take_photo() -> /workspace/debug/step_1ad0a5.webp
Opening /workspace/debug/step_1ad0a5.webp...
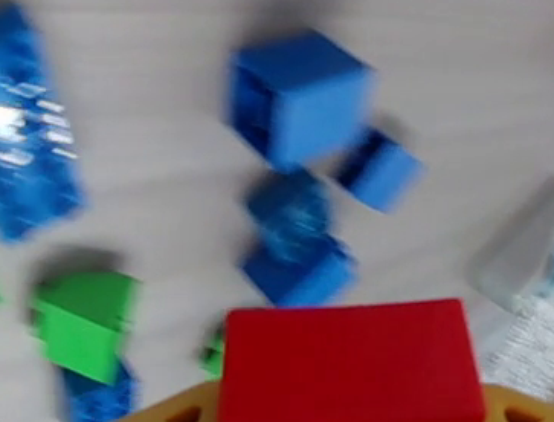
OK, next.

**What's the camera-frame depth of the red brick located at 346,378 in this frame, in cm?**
Approx. 7.5 centimeters.

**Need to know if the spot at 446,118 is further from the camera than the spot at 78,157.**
Yes.

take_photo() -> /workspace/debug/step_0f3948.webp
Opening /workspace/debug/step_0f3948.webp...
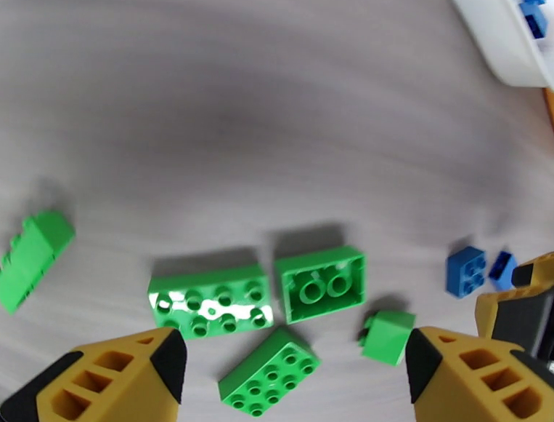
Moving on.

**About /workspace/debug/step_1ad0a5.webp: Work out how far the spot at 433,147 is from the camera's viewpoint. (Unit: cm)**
Approx. 35.1 centimeters.

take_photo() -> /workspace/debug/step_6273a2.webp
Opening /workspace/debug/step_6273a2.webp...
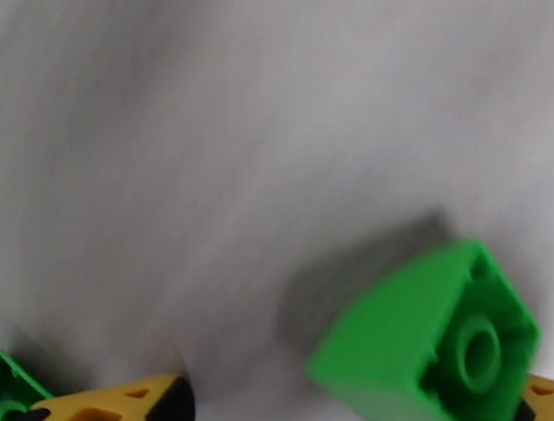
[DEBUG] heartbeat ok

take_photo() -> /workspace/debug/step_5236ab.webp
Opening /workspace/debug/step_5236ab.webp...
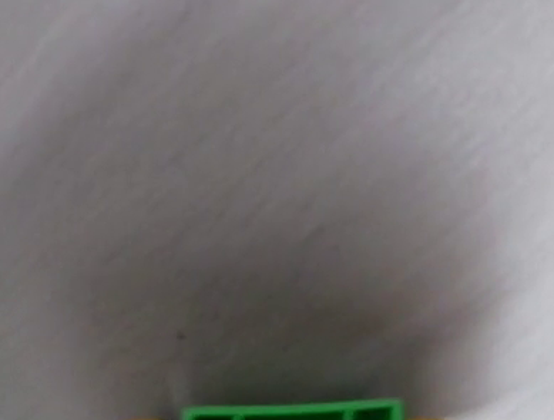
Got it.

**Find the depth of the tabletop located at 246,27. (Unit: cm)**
Approx. 6.8 centimeters.

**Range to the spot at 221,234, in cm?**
Approx. 8.0 centimeters.

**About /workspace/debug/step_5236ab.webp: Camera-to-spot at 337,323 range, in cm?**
Approx. 8.7 centimeters.

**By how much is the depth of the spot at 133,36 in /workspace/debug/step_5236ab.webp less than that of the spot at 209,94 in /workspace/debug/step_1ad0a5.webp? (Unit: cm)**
15.6 centimeters.

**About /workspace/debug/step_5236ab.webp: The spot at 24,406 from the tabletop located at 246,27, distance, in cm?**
Approx. 7.4 centimeters.

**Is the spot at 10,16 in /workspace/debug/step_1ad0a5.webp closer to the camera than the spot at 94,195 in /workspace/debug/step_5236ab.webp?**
No.

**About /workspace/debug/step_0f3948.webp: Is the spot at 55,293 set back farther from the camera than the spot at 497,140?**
No.

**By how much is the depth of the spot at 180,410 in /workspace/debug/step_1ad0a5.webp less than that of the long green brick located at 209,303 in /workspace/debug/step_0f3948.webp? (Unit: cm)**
6.3 centimeters.

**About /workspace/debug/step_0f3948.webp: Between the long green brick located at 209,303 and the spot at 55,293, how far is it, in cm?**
Approx. 10.1 centimeters.

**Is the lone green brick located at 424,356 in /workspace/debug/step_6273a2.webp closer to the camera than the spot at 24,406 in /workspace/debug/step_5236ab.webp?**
Yes.

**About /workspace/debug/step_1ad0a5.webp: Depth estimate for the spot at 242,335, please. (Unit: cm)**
Approx. 8.1 centimeters.

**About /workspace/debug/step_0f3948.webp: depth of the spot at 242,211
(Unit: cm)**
Approx. 16.2 centimeters.

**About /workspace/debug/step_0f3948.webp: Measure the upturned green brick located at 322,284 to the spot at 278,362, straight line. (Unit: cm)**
Approx. 5.7 centimeters.

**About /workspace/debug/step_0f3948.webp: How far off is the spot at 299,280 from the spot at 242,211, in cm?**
Approx. 4.8 centimeters.

